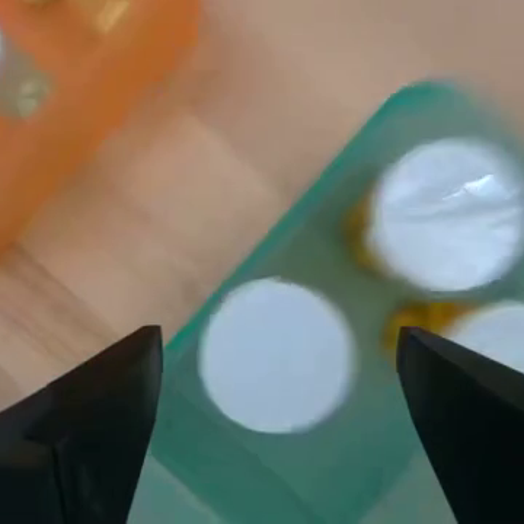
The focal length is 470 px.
From this view, does the white cap located at 278,342 appear narrower than 3 cm?
no
From the teal tray located at 320,475, is the white cap located at 278,342 down or up in the frame?
up
If the robot picked up the teal tray located at 320,475 and set it down at the white cap located at 278,342, would the object move farther from the camera or closer to the camera?
closer
